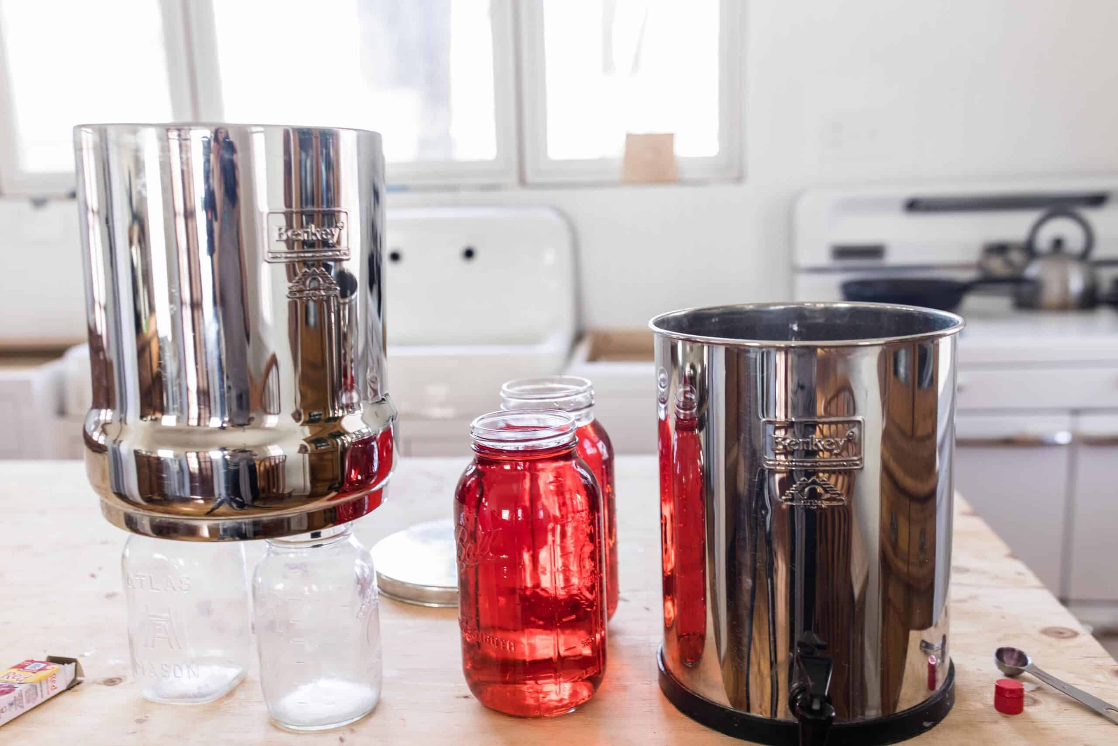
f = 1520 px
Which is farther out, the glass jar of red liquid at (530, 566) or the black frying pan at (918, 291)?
black frying pan

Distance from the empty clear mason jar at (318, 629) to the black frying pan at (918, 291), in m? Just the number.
2.151

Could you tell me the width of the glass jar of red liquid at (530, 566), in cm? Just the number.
11.1

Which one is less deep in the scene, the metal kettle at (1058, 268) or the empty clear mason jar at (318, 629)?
empty clear mason jar

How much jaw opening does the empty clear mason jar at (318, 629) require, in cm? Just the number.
9.4

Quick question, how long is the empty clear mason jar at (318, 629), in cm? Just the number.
15.2

